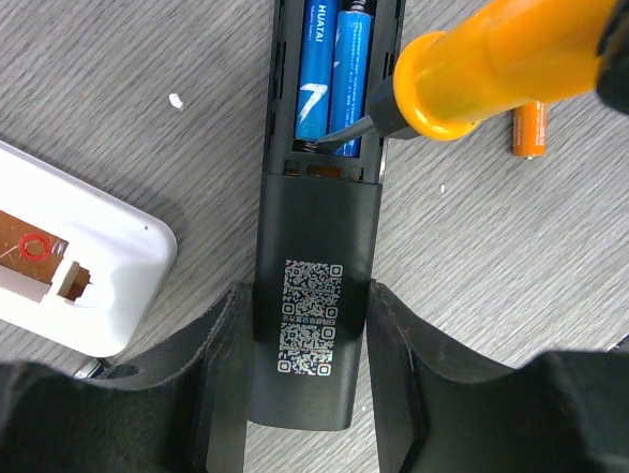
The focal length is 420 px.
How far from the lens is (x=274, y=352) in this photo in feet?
0.46

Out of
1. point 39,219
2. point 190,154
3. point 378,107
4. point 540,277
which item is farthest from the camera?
point 540,277

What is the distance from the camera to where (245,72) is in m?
0.14

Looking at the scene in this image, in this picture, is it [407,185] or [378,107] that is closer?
[378,107]

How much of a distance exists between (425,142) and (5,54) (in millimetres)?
136

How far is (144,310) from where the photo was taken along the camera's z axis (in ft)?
0.45

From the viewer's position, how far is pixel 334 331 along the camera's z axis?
0.14 m

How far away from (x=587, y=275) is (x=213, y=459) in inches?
6.32

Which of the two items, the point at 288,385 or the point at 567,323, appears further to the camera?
the point at 567,323

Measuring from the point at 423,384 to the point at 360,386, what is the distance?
0.342 feet

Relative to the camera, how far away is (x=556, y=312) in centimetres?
17.1

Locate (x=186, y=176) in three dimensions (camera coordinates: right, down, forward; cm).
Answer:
(-4.3, -2.0, 14.2)

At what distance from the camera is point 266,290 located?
0.452 feet

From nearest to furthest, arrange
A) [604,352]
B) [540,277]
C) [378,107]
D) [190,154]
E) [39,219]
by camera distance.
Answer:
[604,352]
[378,107]
[39,219]
[190,154]
[540,277]

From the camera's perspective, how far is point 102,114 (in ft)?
0.44

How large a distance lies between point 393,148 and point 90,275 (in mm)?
106

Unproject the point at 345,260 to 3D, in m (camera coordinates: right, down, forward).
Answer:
(0.010, 0.008, 0.136)

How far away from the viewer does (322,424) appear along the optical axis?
144 millimetres

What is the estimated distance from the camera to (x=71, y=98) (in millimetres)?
133

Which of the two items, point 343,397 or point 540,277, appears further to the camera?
point 540,277

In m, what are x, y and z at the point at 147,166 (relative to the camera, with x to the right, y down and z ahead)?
(-0.055, -0.023, 0.140)

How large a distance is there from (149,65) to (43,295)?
0.254 feet

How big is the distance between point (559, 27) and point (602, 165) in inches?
5.59
